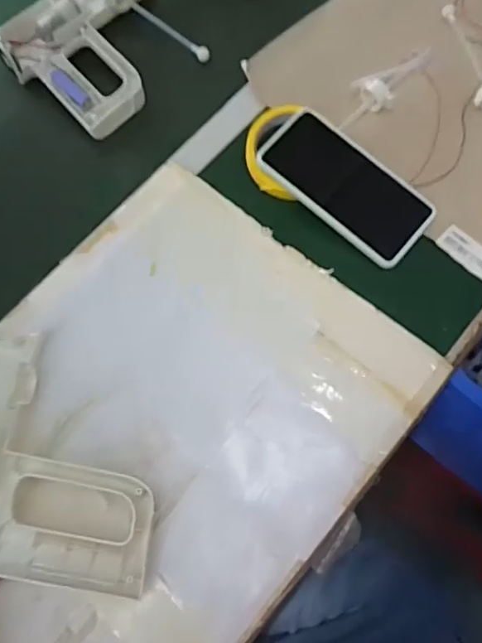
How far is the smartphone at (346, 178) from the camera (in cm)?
50.6
